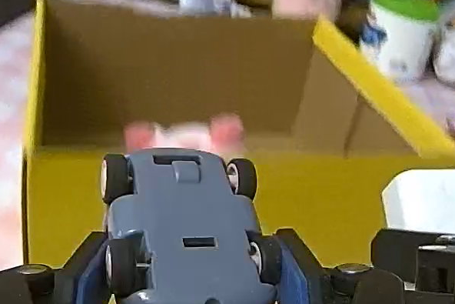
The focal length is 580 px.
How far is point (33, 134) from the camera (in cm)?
25.4
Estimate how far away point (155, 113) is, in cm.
49.0
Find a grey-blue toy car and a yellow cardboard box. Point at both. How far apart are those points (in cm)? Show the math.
Grey-blue toy car: at (192, 270), depth ≈ 12.8 cm
Yellow cardboard box: at (333, 131), depth ≈ 45.6 cm
Gap across the image ≈ 11.2 cm
Depth gap = 45.6 - 12.8 = 32.8 cm
Distance = √(gap across the image² + depth gap²) = √(11.2² + 32.8²) = 34.7 cm
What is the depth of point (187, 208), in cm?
14.3
